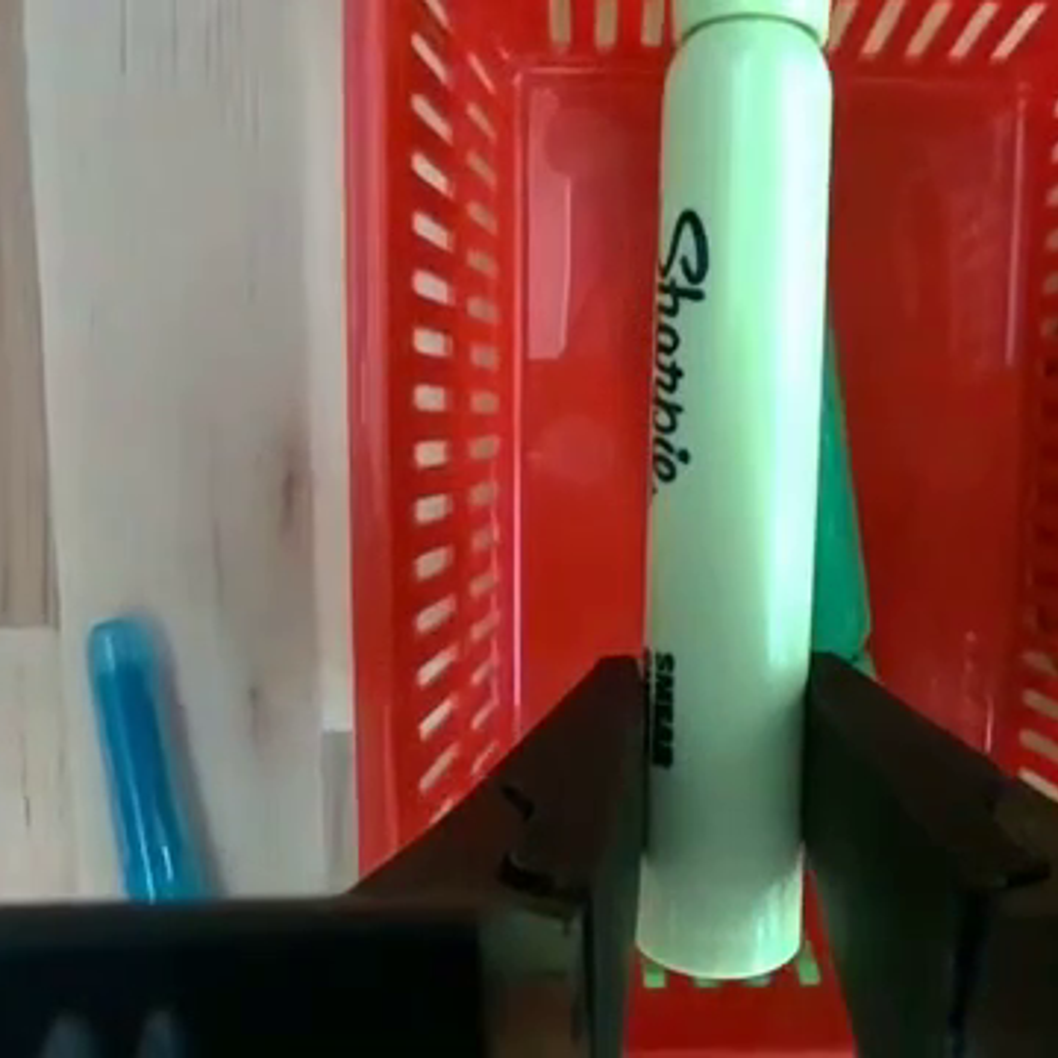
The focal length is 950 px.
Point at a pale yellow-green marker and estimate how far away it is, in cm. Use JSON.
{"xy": [750, 89], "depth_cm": 8.3}
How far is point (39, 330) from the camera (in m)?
0.156
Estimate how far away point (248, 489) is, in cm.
16.0
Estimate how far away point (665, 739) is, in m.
0.088
